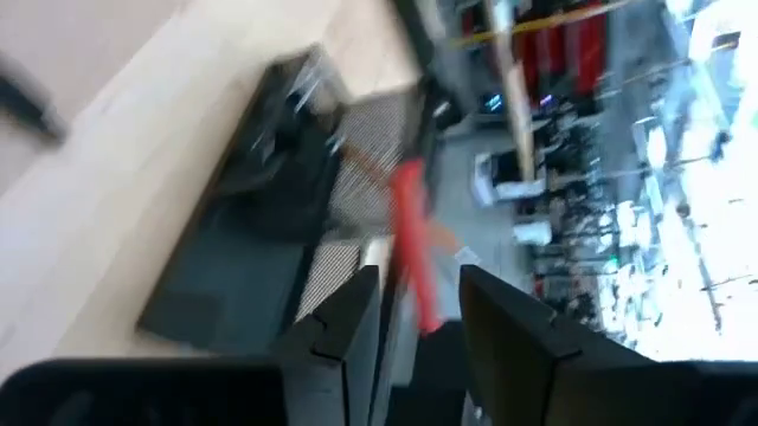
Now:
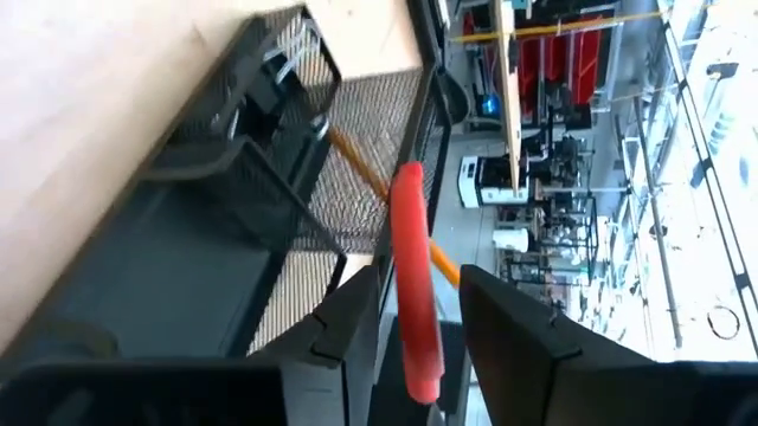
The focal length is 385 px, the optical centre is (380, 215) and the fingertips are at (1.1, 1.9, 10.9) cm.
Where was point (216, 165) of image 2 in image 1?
[257, 184]
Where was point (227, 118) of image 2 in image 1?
[261, 146]
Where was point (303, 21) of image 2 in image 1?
[314, 62]
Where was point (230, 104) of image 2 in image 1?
[263, 134]
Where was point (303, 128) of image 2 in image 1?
[319, 148]
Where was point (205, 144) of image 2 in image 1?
[249, 167]
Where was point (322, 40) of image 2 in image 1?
[330, 75]
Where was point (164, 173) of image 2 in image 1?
[223, 192]
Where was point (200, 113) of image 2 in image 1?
[244, 142]
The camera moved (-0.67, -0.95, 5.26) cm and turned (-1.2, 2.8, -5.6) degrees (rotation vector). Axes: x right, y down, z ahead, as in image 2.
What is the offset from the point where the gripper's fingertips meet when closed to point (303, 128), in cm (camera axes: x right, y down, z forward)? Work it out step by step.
Match in image 1: (319, 148)
Lens distortion: small
Without the rotation = (319, 148) rotated by (1.2, -2.8, 5.6) degrees = (307, 132)
Disparity in x = 307 - 303 = 4 px, too small to triangulate
Estimated depth ≈ 22.7 cm
Right of the camera = (x - centre x) × depth / focal length = (303 - 380) × 22.7 / 385 = -4.5 cm
Down from the camera = (y - centre y) × depth / focal length = (128 - 215) × 22.7 / 385 = -5.1 cm
From the fingertips = (right, down, depth) - fingertips = (-4.5, -5.1, 22.7) - (1.1, 1.9, 10.9) = (-5.6, -7.0, 11.8) cm
Between the fingers? no
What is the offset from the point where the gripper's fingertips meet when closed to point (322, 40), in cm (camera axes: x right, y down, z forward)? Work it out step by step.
Match in image 1: (330, 75)
Lens distortion: small
Without the rotation = (330, 75) rotated by (1.2, -2.8, 5.6) degrees = (325, 60)
Disparity in y = 60 - 40 = 20 px
Pixels from centre = 60 - 215 = -155 px
Depth = (focal length × move down - pixels from centre × move ahead) / disparity = (385 × (-0.95) - (-155) × 5.26) / 20 = (-365.75 - (-815.3)) / 20 = 449.55 / 20 = 22.5 cm
Right of the camera = (x - centre x) × depth / focal length = (322 - 380) × 22.5 / 385 = -3.4 cm
Down from the camera = (y - centre y) × depth / focal length = (40 - 215) × 22.5 / 385 = -10.2 cm
From the fingertips = (right, down, depth) - fingertips = (-3.4, -10.2, 22.5) - (1.1, 1.9, 10.9) = (-4.5, -12.1, 11.6) cm
Between the fingers? no
